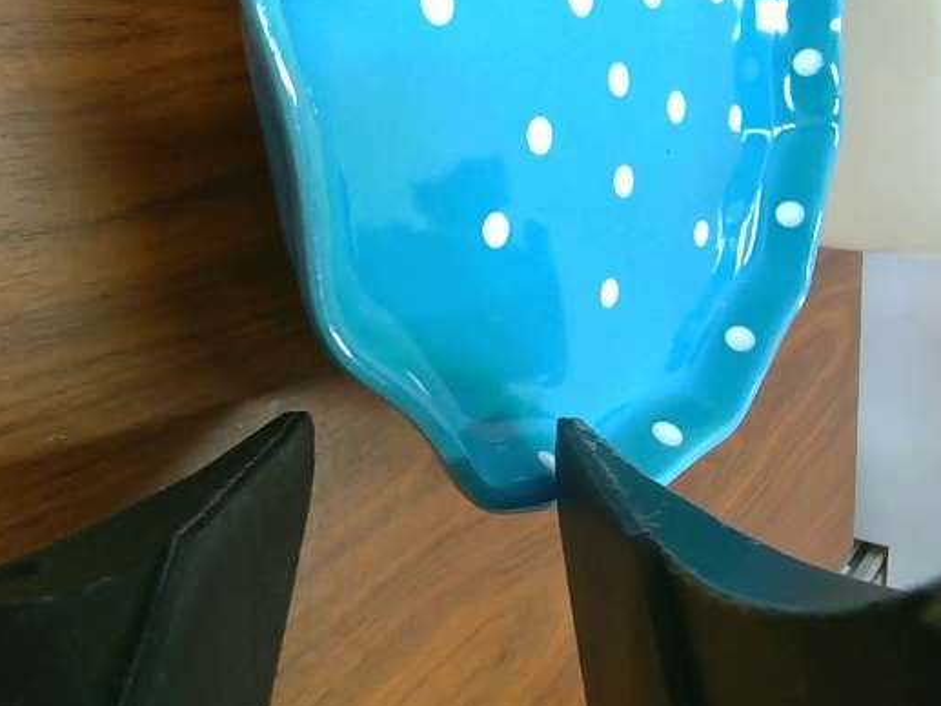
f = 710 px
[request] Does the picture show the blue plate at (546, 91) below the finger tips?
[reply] no
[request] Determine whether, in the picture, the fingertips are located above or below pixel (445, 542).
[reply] above
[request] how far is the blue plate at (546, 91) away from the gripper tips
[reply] 7.6 cm
